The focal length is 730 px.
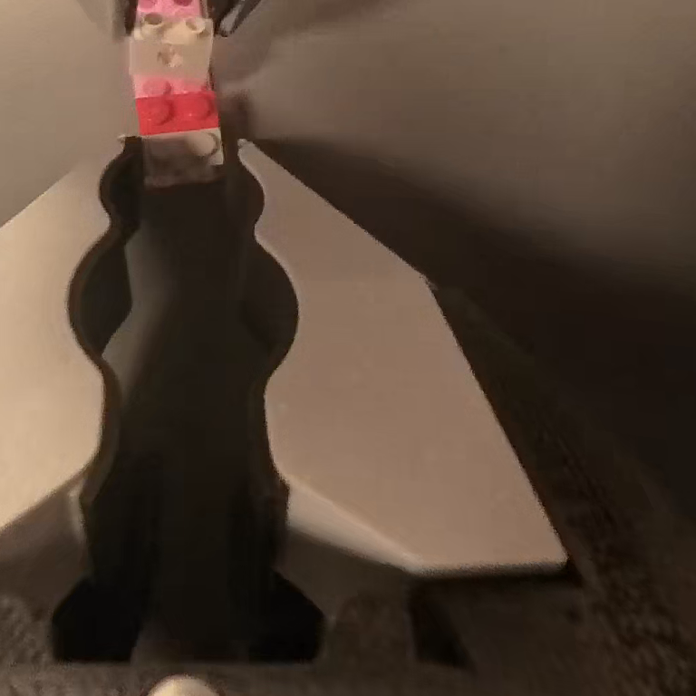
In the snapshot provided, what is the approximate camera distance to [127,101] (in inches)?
5.65

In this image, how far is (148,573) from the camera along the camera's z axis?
136mm

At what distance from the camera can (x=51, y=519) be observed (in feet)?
0.219

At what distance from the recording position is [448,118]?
16.0 centimetres

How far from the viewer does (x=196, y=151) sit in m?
0.137

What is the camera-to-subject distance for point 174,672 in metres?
0.056

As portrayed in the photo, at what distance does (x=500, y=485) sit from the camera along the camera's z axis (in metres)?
0.079

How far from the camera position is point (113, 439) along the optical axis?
75 mm

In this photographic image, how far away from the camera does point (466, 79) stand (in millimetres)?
162
